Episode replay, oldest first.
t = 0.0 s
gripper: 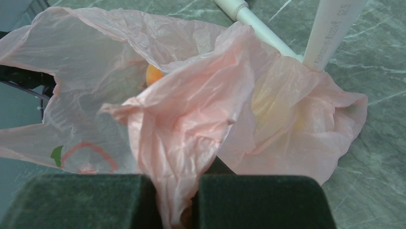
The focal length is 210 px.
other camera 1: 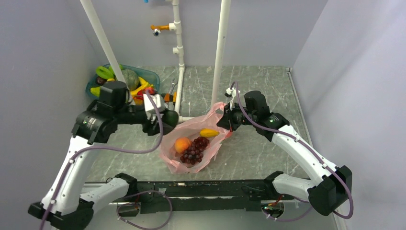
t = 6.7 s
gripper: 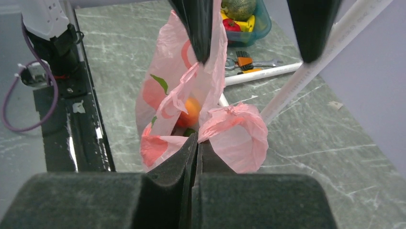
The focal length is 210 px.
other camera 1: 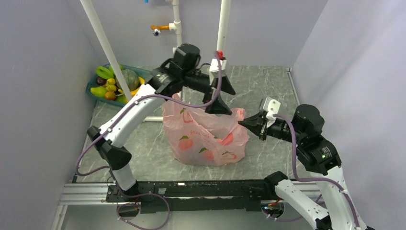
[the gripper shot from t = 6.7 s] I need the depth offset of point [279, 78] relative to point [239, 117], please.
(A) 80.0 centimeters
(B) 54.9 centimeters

B

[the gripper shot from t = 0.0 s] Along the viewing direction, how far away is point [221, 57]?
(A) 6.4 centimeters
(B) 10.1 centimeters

B

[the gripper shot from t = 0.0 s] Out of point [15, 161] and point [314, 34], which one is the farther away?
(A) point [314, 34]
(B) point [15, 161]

B

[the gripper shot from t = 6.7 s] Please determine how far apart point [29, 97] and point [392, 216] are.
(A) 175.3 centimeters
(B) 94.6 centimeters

B

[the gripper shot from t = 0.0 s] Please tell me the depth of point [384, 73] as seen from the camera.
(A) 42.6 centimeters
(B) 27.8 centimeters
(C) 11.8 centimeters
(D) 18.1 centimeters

B

